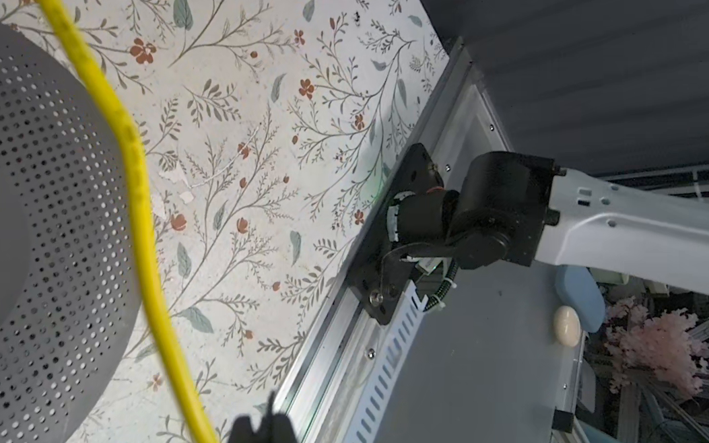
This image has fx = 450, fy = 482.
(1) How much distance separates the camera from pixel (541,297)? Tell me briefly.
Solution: Looks like 0.806 m.
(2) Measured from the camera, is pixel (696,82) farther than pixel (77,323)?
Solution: Yes.
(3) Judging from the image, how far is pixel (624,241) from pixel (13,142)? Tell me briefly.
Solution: Estimated: 0.414 m.
